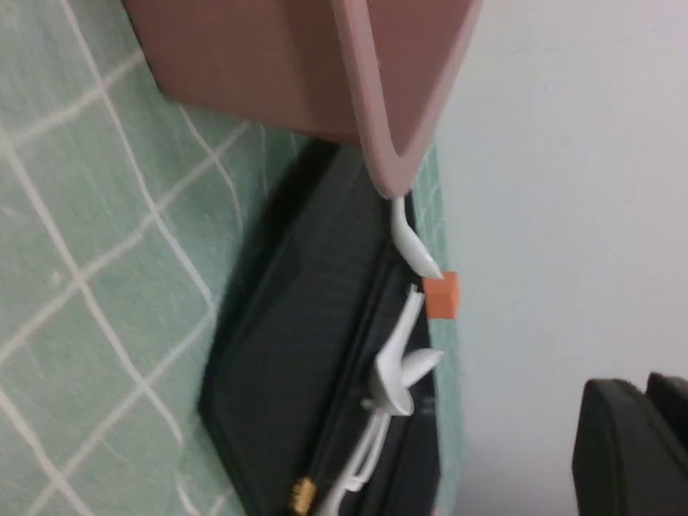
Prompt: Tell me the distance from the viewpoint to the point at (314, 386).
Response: 0.377 metres

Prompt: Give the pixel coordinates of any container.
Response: (269, 64)

